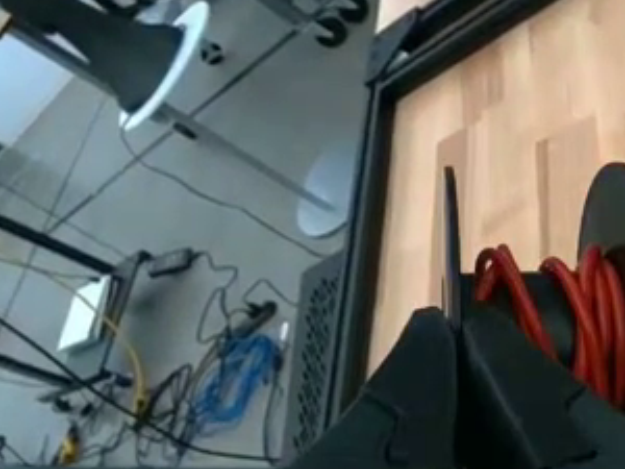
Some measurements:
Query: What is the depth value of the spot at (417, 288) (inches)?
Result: 17.7 in
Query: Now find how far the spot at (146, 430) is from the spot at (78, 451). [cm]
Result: 50.5 cm
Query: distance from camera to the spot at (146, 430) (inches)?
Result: 91.3 in
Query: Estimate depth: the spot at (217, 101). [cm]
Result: 345.1 cm
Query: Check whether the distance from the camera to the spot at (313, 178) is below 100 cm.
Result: no
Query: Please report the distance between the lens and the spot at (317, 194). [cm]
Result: 214.3 cm
